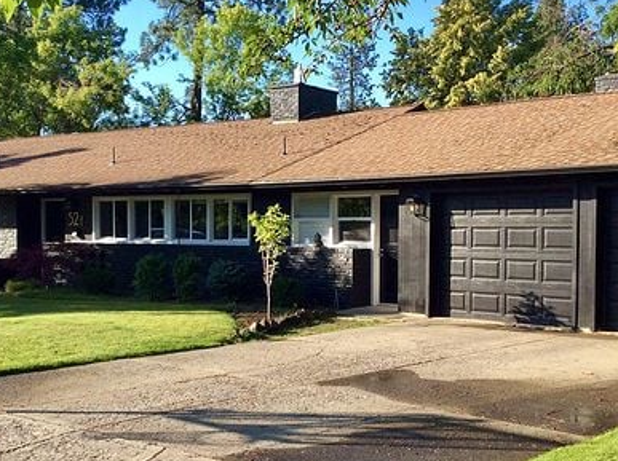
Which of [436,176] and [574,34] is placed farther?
[436,176]

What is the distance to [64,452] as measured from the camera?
21.3 ft

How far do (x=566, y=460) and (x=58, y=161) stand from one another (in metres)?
21.4

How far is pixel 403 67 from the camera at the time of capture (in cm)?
4308

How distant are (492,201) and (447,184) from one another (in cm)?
90

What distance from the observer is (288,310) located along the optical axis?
16.5 m

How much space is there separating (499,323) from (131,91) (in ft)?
99.9

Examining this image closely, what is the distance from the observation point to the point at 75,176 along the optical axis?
2260 cm

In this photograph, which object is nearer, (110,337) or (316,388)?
(316,388)

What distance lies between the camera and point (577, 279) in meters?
14.1

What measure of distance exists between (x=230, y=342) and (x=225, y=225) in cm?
706

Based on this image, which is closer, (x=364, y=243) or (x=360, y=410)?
(x=360, y=410)

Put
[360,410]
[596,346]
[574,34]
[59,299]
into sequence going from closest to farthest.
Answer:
1. [360,410]
2. [574,34]
3. [596,346]
4. [59,299]

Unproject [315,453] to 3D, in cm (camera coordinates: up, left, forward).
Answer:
(-169, -5, 652)

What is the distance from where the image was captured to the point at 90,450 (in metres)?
6.55

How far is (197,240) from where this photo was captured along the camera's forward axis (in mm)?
19903

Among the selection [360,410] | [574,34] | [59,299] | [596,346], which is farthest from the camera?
[59,299]

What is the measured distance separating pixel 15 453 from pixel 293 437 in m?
2.19

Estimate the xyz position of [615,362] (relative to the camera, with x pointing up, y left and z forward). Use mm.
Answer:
(-1616, -3710, 10843)

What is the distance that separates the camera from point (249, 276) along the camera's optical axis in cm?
1828

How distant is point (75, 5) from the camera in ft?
156

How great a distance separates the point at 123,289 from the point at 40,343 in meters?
8.91

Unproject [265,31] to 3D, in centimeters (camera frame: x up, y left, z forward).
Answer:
(148, 32, 648)
